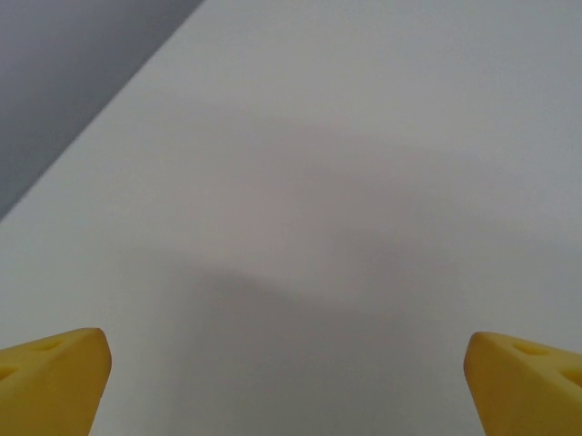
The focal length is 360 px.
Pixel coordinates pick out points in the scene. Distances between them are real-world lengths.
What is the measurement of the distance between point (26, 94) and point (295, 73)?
0.194 metres

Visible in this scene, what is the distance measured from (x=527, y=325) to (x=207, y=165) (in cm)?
17.9

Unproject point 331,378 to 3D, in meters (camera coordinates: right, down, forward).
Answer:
(0.018, 0.066, 0.146)

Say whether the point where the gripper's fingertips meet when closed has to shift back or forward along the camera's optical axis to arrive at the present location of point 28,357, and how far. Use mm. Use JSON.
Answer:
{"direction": "back", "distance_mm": 19}

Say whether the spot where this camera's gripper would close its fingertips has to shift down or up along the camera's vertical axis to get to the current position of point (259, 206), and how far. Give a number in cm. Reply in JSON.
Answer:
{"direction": "up", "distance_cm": 4.1}

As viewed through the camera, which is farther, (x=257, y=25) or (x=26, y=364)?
(x=257, y=25)

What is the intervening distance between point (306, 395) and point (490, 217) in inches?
4.91

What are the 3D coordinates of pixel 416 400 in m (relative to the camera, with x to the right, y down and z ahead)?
(0.050, 0.072, 0.139)

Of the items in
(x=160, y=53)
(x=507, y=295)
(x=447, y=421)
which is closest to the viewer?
(x=447, y=421)

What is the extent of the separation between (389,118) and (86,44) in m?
0.245

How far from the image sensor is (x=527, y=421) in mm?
72

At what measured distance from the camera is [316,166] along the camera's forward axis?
0.670 ft

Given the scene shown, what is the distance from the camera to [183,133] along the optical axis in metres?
0.226

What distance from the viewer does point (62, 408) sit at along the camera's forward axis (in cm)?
7.6

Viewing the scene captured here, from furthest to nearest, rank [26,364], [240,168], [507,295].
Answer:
1. [240,168]
2. [507,295]
3. [26,364]

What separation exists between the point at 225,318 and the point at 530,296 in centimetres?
13.7

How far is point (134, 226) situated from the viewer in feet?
0.628

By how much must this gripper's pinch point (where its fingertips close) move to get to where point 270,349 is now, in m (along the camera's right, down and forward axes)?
(-0.009, 0.022, 0.060)

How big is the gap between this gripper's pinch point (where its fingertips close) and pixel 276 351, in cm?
6.4

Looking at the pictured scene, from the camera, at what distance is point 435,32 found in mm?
265

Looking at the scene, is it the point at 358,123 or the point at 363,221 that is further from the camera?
the point at 358,123

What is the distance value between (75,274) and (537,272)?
223 mm

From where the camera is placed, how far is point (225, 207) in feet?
0.635

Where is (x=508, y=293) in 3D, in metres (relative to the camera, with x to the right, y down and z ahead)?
(0.099, 0.034, 0.158)

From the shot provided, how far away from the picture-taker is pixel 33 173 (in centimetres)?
25.2

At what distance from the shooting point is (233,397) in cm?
14.4

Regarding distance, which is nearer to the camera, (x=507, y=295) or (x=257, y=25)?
(x=507, y=295)
